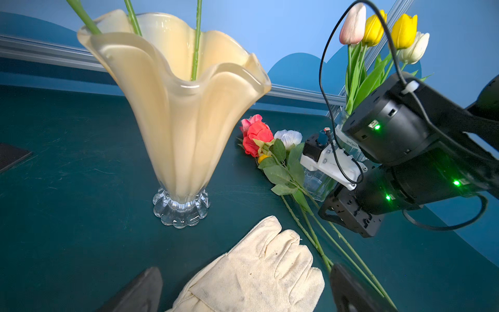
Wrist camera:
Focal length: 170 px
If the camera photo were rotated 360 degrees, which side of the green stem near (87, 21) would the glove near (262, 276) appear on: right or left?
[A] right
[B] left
[A]

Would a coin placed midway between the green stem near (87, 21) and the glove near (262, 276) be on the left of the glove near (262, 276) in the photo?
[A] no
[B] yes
[B]

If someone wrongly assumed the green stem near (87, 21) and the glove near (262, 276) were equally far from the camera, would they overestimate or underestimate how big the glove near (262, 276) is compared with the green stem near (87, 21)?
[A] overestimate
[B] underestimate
[B]

